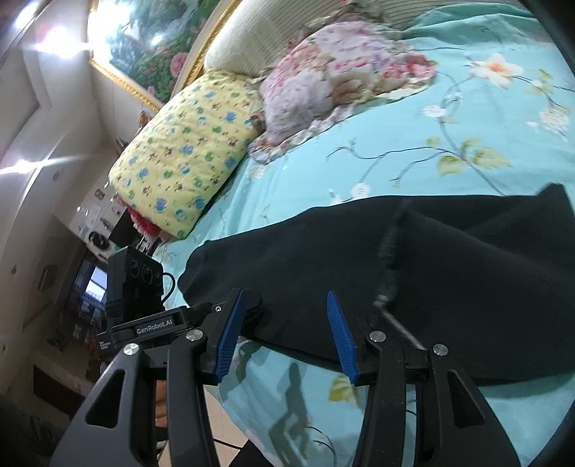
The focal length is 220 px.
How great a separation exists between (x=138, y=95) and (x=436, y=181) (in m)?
1.748

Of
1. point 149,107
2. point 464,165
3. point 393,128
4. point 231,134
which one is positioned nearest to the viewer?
point 464,165

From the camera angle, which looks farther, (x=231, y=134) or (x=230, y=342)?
(x=231, y=134)

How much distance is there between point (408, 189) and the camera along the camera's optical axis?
0.197 metres

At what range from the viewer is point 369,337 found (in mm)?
76

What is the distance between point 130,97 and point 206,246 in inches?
66.86

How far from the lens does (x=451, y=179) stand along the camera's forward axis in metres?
0.160

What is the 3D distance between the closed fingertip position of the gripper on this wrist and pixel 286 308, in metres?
0.098

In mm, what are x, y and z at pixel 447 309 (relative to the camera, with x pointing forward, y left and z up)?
(110, -106, -47)

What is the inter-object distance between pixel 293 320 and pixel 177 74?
130.2 centimetres

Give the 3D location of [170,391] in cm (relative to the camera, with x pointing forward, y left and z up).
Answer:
(4.8, 3.5, -4.6)

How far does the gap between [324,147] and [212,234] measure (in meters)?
0.316

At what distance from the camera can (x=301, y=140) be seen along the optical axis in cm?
44.0

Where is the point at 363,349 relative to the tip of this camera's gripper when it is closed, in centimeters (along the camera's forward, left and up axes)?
(-5.7, -2.8, -0.6)

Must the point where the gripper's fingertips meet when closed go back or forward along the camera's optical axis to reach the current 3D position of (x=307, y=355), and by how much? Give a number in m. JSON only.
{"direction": "forward", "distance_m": 0.051}

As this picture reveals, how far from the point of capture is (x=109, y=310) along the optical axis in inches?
6.18

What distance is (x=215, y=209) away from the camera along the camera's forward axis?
1.855ft

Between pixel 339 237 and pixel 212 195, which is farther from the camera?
pixel 212 195

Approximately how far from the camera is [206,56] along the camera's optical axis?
55.4 cm

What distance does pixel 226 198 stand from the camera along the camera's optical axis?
561 millimetres

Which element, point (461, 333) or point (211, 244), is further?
point (211, 244)

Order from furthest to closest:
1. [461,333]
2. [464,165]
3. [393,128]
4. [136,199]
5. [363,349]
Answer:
1. [136,199]
2. [393,128]
3. [464,165]
4. [461,333]
5. [363,349]

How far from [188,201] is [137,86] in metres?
1.304

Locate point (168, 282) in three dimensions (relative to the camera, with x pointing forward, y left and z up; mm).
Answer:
(487, 291, -111)

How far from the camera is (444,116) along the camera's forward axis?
0.195 meters

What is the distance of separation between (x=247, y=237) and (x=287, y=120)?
0.301 m

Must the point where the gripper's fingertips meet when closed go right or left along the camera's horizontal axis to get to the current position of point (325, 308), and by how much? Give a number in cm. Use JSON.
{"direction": "right", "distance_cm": 3.5}
